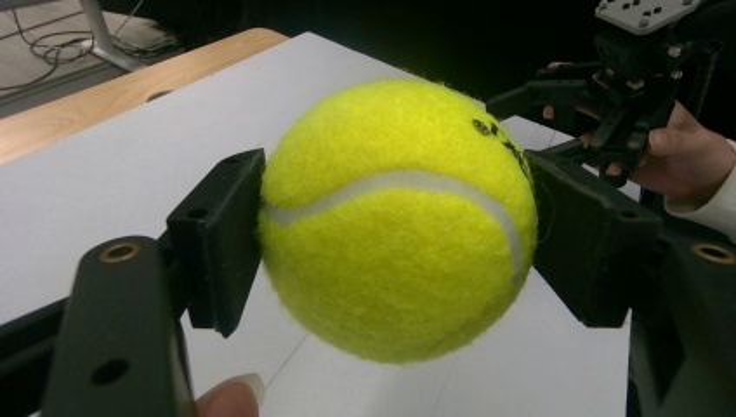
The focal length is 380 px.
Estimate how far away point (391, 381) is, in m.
0.238
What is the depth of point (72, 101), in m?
0.419
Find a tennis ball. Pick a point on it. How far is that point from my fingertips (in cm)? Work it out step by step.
Where the fingertips would meet: pixel (384, 192), depth ≈ 10.8 cm
Tennis ball: pixel (396, 216), depth ≈ 7.7 cm
Ahead = object depth − fingertip depth = 7.7 − 10.8 = -3.1 cm
Right of the fingertips ≈ 0.1 cm
Down from the fingertips ≈ 0.6 cm
Straight-line distance = √(ahead² + right² + down²) = √((-3.1)² + 0.1² + 0.6²) = 3.2 cm
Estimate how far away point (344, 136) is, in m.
0.082
